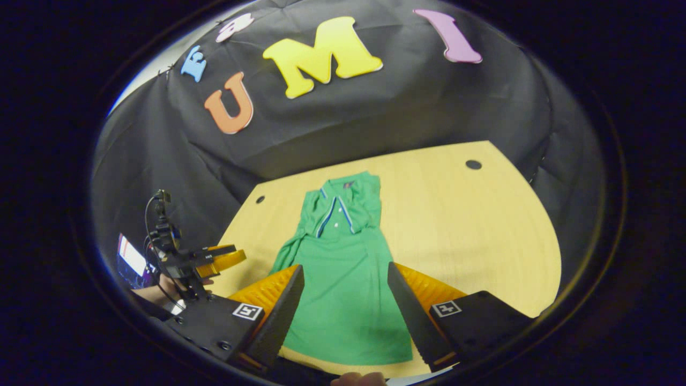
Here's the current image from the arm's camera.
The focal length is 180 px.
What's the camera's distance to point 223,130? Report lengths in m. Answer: Its depth is about 0.589 meters.
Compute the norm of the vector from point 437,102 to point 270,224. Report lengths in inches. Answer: They're about 29.5 inches apart.
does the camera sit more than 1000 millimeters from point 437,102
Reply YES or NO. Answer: NO
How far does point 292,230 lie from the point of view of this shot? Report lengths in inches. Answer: Looks like 19.3 inches.
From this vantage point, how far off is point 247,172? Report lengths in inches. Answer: Somewhere near 31.4 inches.
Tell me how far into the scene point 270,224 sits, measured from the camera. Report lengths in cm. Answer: That's 55.0 centimeters.
